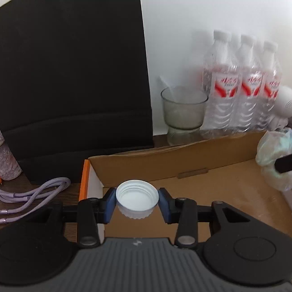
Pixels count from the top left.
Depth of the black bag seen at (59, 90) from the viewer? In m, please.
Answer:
Depth: 0.184 m.
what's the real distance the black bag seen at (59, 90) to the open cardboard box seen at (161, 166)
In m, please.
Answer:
approx 0.182 m
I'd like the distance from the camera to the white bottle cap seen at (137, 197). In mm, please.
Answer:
Close to 129 mm.
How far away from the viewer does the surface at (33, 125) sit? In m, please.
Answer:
0.210 m from the camera.
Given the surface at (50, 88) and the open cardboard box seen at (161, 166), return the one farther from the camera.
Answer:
It's the open cardboard box seen at (161, 166).
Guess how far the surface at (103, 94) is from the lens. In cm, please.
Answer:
It's roughly 19.5 cm from the lens.
